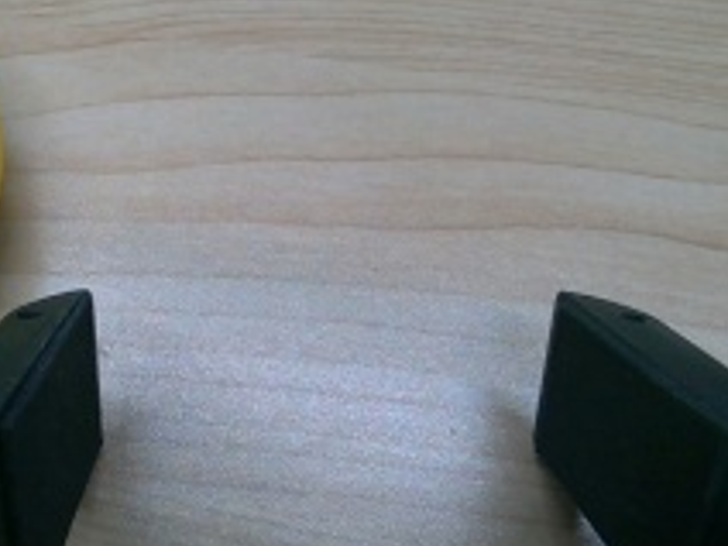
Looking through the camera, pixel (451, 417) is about 12 centimetres away.
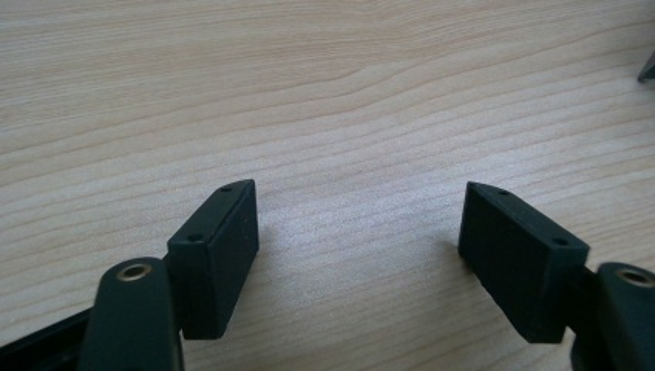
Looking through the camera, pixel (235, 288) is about 8 centimetres away.
